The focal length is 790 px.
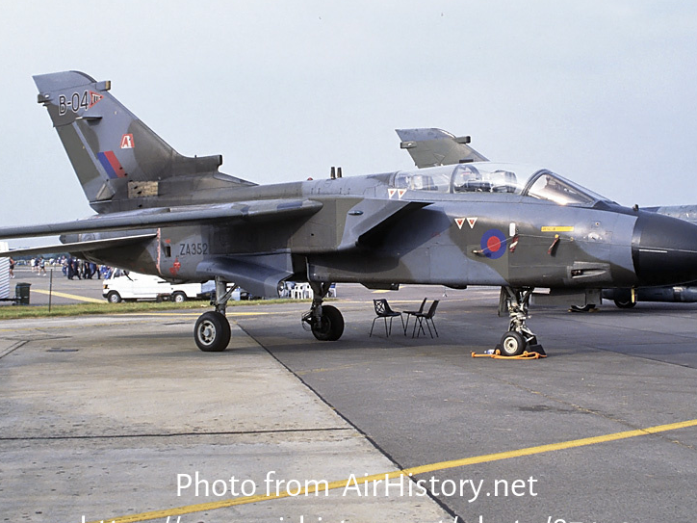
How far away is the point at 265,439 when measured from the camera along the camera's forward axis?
6240mm

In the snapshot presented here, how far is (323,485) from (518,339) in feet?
22.6

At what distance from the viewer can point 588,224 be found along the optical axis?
10319mm

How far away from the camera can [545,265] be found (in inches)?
417

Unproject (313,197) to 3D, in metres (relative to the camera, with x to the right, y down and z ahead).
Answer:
(-0.57, -1.04, 12.85)

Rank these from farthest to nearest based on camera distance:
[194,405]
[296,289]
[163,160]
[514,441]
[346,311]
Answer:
[296,289], [346,311], [163,160], [194,405], [514,441]

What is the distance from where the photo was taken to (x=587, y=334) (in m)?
15.5

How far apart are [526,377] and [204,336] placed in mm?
5614

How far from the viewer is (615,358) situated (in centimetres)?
1136

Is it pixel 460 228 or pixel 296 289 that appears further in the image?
pixel 296 289

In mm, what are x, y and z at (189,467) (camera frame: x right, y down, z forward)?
(-1085, 1402, 5404)

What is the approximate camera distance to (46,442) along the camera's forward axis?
6.22 m

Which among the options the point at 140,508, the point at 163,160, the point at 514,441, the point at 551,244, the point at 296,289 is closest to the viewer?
the point at 140,508

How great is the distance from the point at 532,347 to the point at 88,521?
822 centimetres

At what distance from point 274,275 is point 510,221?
13.2 ft

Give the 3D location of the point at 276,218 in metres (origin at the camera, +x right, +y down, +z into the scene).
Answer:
(-1.17, -0.71, 12.81)

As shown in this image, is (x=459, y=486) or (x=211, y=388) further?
(x=211, y=388)

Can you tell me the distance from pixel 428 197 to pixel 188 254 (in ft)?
15.0

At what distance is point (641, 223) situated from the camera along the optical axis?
33.1 feet

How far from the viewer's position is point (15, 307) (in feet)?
86.0

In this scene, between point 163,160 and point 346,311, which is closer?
point 163,160

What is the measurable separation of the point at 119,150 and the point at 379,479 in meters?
12.0

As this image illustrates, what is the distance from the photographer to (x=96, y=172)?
15761mm
